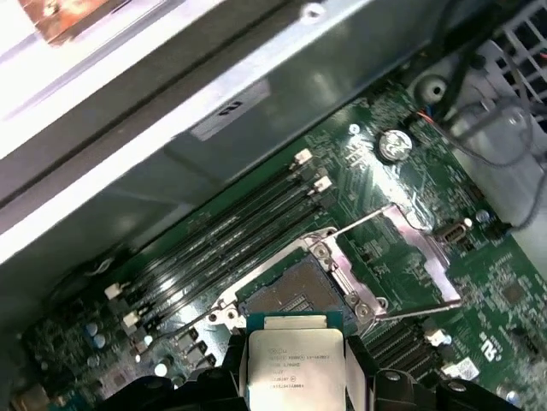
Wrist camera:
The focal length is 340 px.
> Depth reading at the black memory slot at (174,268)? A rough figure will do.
Depth: 0.22 m.
